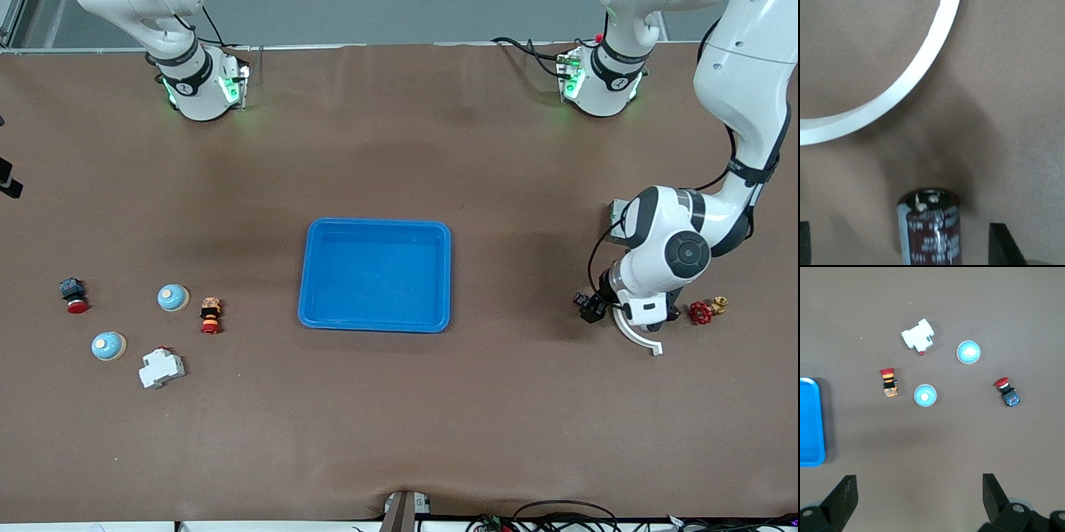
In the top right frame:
### Left or right: which way must the jaws travel to line up with the electrolytic capacitor at pixel (931, 245)? Answer in a sentence.
For alignment with the electrolytic capacitor at pixel (931, 245), the direction of travel is right.

